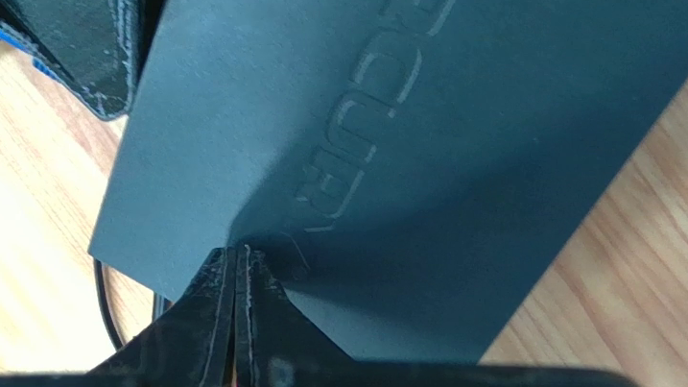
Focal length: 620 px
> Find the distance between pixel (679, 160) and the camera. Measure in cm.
~15.0 centimetres
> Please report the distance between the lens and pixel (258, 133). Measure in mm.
~141 millimetres
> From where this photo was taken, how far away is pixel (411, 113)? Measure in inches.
~5.3 inches
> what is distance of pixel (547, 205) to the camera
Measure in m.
~0.137 metres
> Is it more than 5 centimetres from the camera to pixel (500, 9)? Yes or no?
yes
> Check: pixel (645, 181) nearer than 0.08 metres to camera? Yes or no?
no
